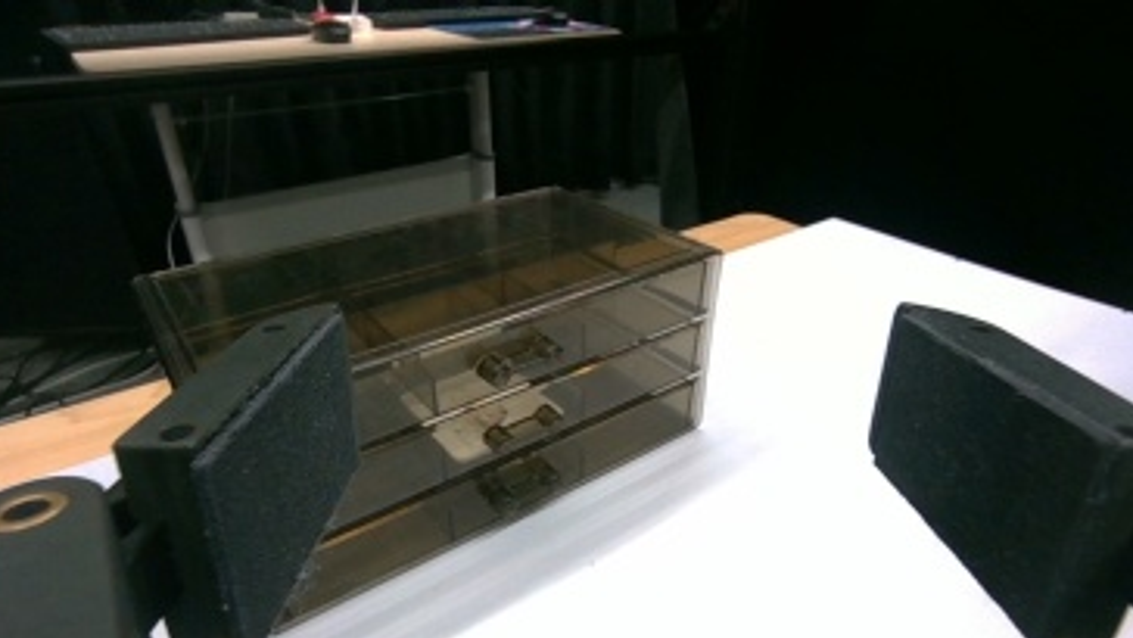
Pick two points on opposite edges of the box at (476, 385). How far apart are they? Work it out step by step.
Real span ≈ 16.1 cm
Endpoints: (403, 226), (533, 509)
Span in pixels = √((533 - 403)² + (509 - 226)²) = 311 px
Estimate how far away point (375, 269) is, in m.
0.347
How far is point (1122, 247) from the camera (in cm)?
83.8
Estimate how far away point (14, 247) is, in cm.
148.9
